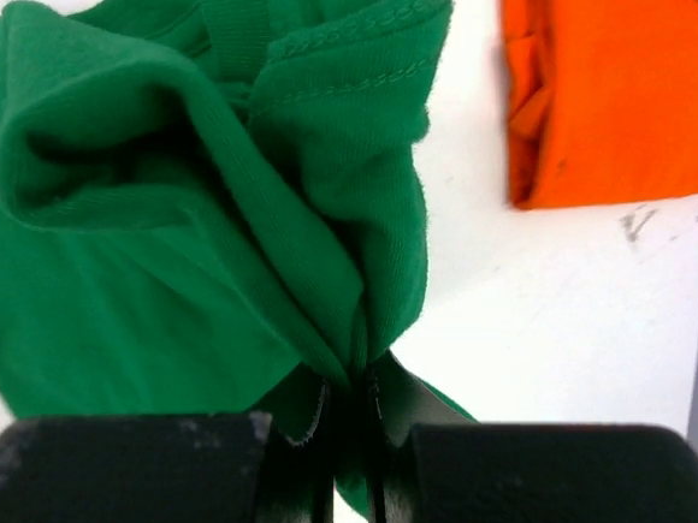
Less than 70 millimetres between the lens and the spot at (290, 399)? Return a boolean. False
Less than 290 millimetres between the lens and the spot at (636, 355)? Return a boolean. False
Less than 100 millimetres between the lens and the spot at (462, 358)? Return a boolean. False
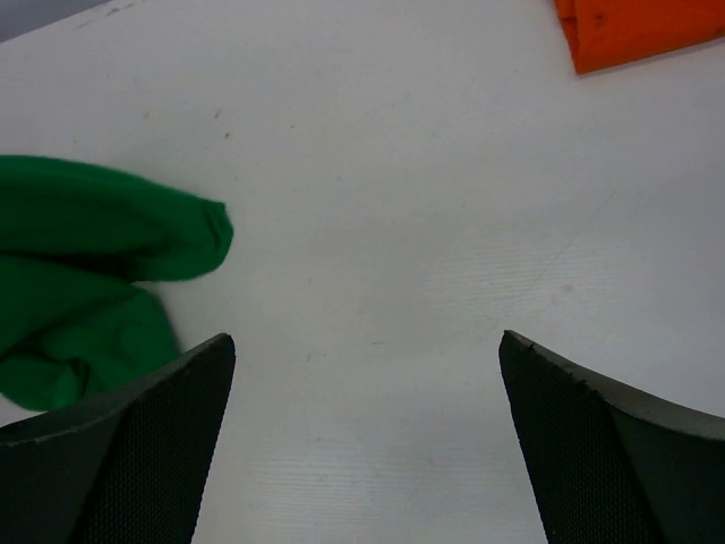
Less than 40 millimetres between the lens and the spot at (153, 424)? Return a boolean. False
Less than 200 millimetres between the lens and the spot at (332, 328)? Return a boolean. False
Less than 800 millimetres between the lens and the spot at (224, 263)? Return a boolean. True
